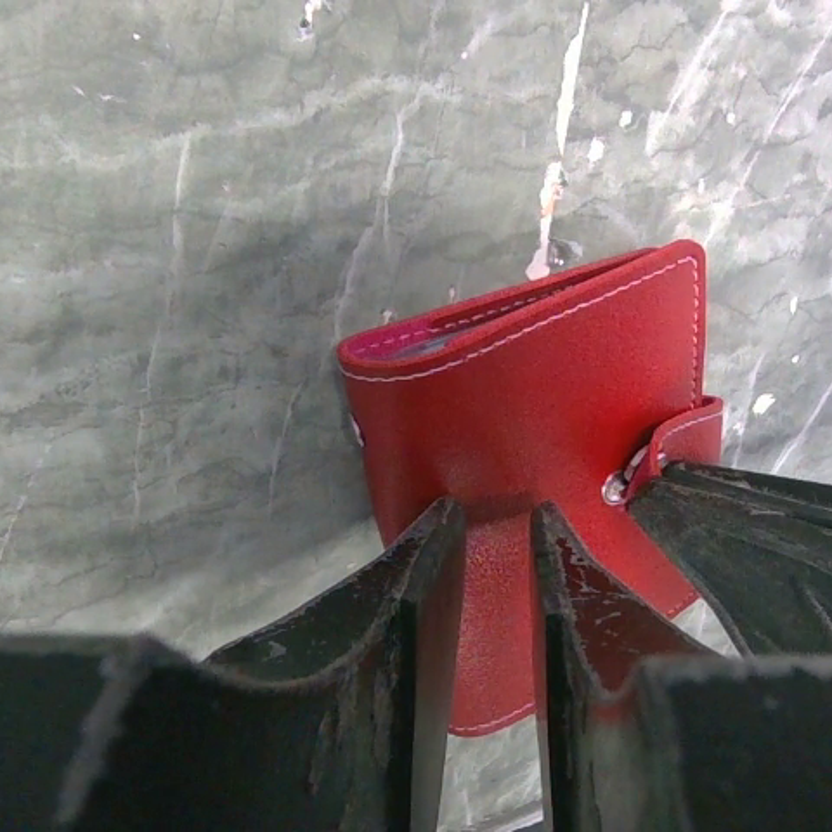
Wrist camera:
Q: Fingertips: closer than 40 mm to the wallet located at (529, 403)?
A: Yes.
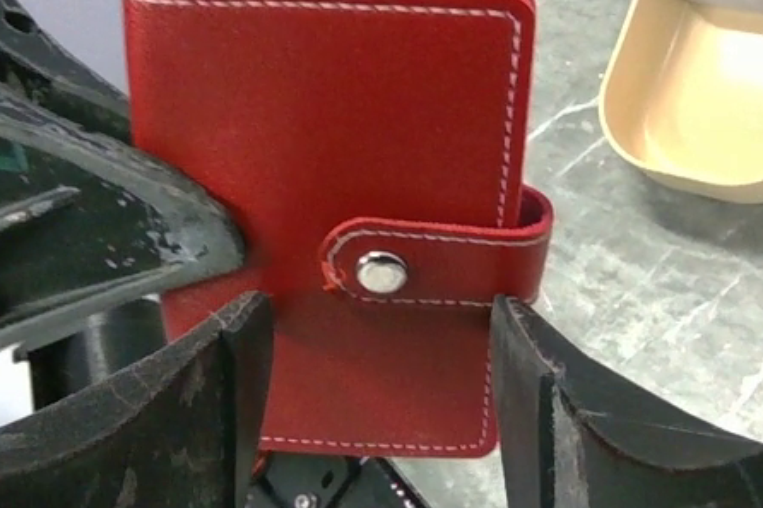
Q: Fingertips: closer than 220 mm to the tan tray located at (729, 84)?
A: No.
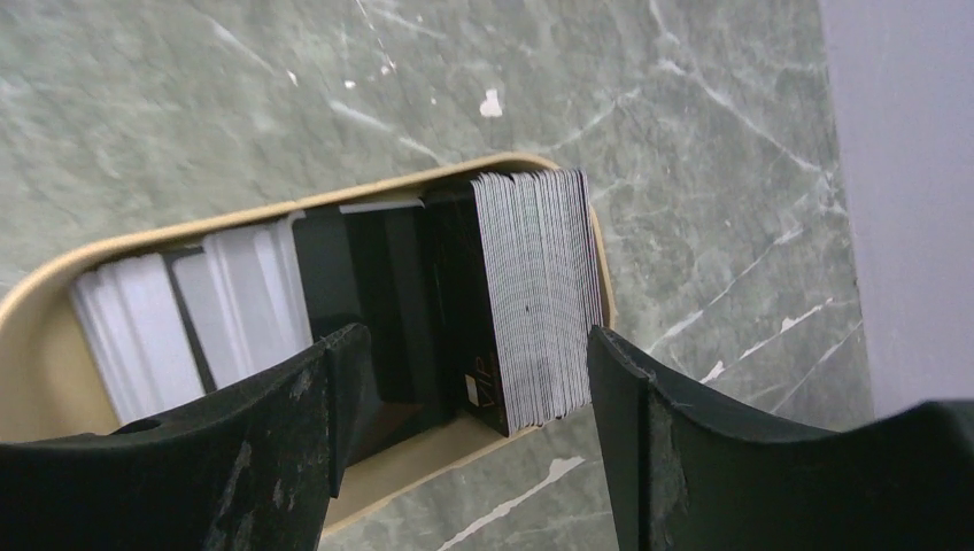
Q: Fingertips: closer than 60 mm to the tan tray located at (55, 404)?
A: No.
